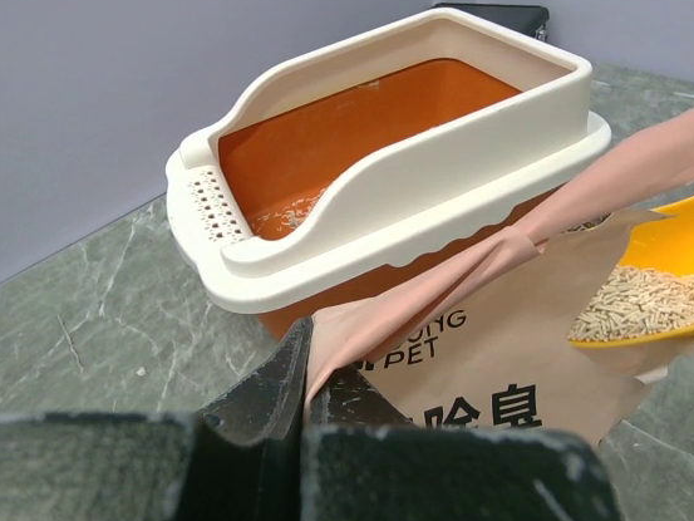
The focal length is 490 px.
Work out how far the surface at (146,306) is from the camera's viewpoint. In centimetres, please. approx. 53.2 centimetres
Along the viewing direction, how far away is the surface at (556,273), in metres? approx. 0.153 metres
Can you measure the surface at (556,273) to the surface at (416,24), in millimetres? approx. 477 millimetres
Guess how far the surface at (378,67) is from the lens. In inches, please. approx. 22.7 inches
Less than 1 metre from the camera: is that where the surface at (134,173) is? yes
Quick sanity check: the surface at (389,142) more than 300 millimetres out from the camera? yes
